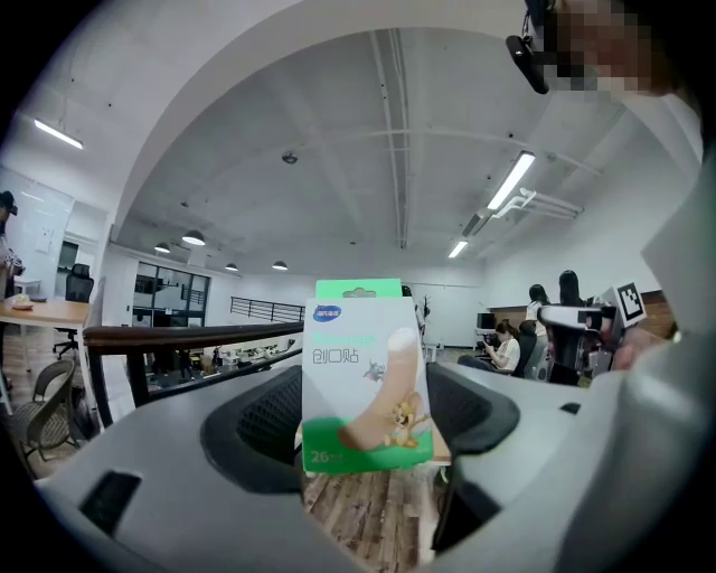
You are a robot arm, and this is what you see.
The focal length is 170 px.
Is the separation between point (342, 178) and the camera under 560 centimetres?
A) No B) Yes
B

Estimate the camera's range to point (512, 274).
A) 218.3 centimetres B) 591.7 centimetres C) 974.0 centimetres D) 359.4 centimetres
D

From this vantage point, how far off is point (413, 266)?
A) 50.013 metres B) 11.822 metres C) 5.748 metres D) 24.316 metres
C

